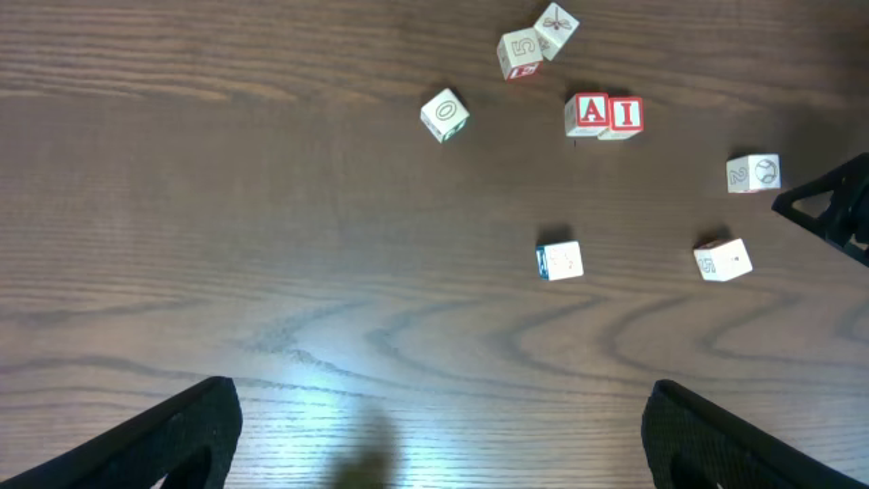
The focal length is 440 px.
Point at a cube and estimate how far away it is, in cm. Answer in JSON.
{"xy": [723, 257], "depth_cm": 38.8}
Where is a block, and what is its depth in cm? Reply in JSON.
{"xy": [444, 114], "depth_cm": 37.6}
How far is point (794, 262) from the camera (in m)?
0.421
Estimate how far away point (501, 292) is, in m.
0.405
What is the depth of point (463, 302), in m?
0.402
